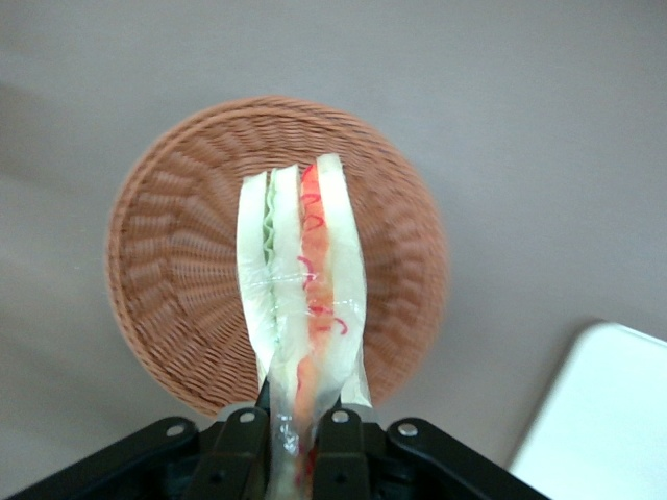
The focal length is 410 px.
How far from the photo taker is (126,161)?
0.385 m

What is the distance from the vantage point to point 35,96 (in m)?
0.377

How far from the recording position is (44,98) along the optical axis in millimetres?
377

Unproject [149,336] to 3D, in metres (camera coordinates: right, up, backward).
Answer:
(-0.171, -0.075, -0.369)

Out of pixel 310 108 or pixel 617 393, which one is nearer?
pixel 310 108

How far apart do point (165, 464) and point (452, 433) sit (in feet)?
1.271

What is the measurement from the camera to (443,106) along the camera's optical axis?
0.365 metres

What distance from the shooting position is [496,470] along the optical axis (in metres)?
0.094

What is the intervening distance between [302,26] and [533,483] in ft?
1.677

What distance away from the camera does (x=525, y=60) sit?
1.167 ft

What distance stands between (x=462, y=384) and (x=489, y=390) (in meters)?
0.028

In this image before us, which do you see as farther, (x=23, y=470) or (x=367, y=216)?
(x=23, y=470)

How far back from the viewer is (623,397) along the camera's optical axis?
0.406 meters

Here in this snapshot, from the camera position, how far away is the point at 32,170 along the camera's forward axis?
39.0cm

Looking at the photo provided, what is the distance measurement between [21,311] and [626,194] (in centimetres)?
61.0

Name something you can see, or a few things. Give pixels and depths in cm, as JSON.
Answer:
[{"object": "tray", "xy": [603, 418], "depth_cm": 41.1}, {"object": "basket", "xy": [178, 280], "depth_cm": 39.3}, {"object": "sandwich", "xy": [300, 280], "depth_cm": 14.5}]

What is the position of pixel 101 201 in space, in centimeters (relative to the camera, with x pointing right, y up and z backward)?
(-23.0, 5.3, -39.3)

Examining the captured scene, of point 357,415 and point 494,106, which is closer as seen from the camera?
point 357,415
